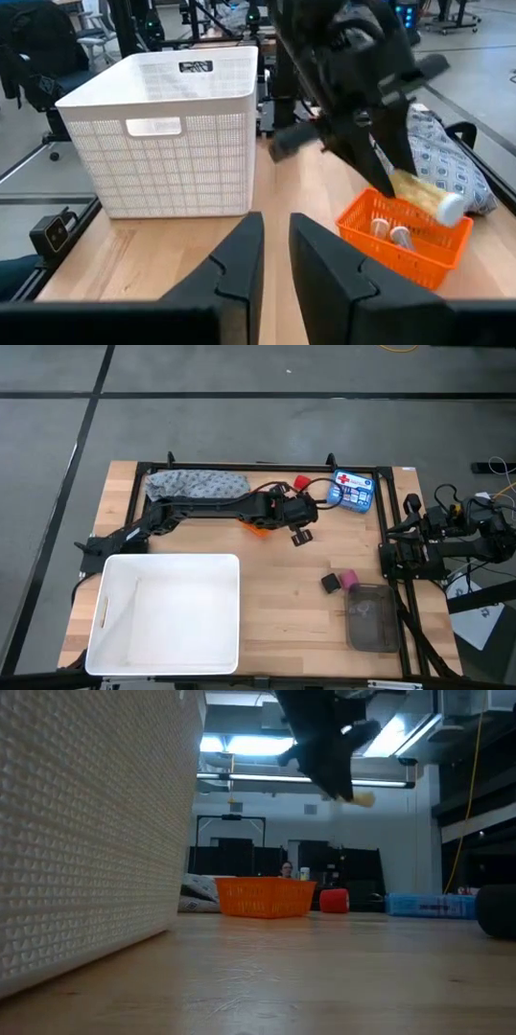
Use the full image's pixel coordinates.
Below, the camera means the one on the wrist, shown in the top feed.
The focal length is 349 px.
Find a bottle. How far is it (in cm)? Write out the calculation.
Location: (424, 196)
Edge pixels: (420, 208), (431, 183)
Size in the image = √((431 - 420)² + (208 - 183)²) = 27 px
Actual size ≈ 2.4 cm
Distance from the camera = focal length · actual size / size in the image = 349 · 2.4 / 27 = 31.0 cm
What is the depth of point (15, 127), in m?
3.16
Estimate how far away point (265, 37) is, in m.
1.97
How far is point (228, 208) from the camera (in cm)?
57.5
